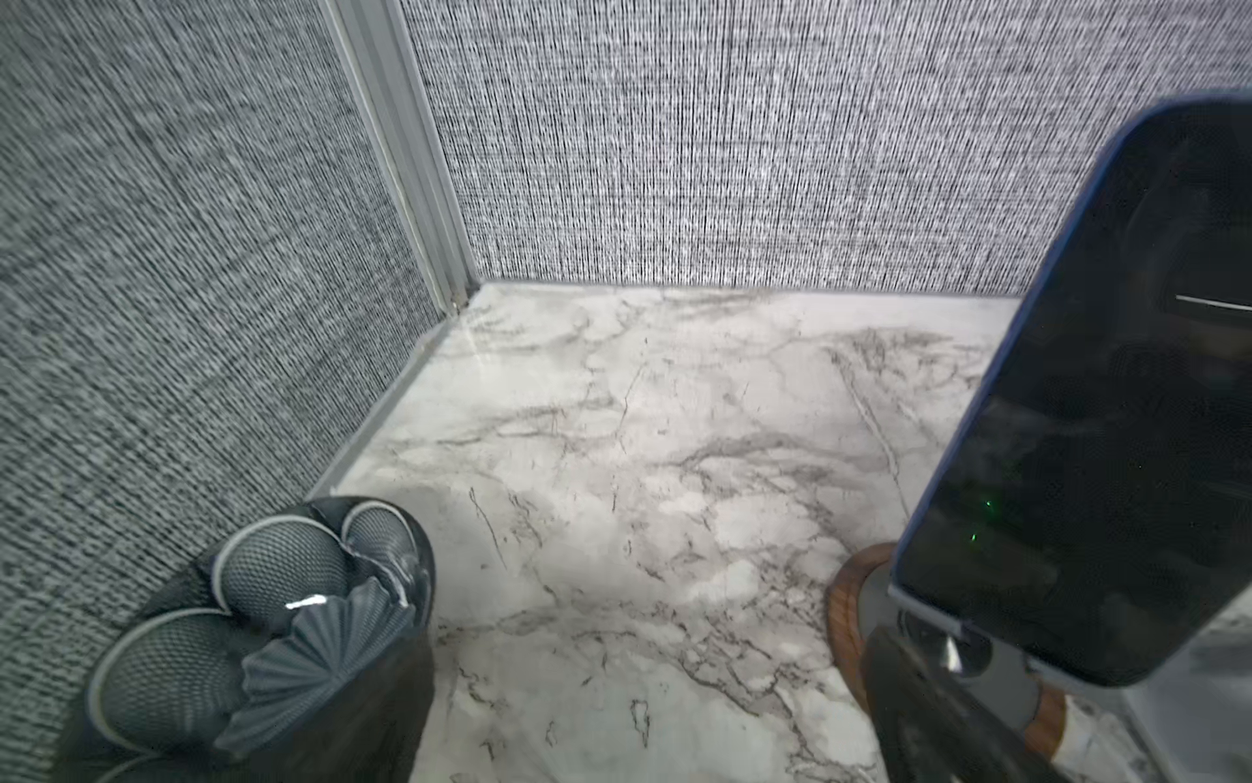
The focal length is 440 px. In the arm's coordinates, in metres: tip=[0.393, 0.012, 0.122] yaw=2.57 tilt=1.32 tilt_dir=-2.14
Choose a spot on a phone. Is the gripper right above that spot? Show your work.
Phone: at (1076, 542)
Spot straight below the gripper: (650, 781)
Gap right in the image ~ 0.125 m
Gap up in the image ~ 0.031 m
Image right, in the arm's axes = (cos(yaw), sin(yaw)) = (cos(2.57), sin(2.57)) = (-0.841, 0.541)
Image up, in the arm's axes = (-sin(yaw), cos(yaw)) = (-0.541, -0.841)
Move = gap right * image right + gap up * image up = 0.125 * (-0.841, 0.541) + 0.031 * (-0.541, -0.841) = (-0.122, 0.042) m
Goal = tip + move = (0.393, 0.012) + (-0.122, 0.042) = (0.271, 0.054) m
Distance to move = sqrt((-0.122)**2 + 0.042**2) = 0.129 m
Lined up (within 0.02 m)? 0.129 >= 0.02, so no
